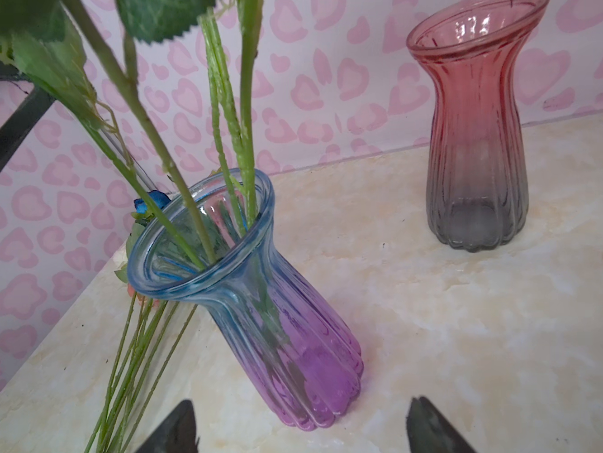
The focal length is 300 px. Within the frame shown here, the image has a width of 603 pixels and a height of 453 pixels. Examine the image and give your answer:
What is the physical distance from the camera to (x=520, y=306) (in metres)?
0.291

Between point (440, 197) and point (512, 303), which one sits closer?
point (512, 303)

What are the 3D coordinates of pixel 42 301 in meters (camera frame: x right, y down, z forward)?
(-0.576, 0.157, 0.664)

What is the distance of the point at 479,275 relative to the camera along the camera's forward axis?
329 millimetres

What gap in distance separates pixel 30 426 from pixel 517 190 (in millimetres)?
710

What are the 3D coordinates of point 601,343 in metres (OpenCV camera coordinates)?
(0.248, 0.091, 0.247)

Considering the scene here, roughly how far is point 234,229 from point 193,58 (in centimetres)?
50.6

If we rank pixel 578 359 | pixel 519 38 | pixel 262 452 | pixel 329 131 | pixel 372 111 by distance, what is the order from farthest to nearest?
pixel 329 131 → pixel 372 111 → pixel 262 452 → pixel 578 359 → pixel 519 38

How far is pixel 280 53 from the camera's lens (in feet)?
1.796

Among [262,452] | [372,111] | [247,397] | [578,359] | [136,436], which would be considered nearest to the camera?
[578,359]

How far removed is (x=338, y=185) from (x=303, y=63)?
20.7 centimetres

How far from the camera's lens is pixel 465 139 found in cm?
28.7

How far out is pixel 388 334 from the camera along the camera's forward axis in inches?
12.72

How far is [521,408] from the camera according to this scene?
0.237 m

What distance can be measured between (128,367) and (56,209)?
0.468 m

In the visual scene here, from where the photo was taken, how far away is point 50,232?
690 millimetres

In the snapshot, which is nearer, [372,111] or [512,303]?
[512,303]

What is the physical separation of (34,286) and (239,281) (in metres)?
0.740

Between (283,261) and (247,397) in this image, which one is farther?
(247,397)

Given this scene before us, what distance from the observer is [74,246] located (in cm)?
73.0

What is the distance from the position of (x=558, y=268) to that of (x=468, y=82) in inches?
7.85

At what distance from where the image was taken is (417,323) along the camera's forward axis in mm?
319

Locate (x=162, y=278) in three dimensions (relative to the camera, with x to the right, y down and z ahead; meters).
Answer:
(-0.086, 0.031, 0.187)
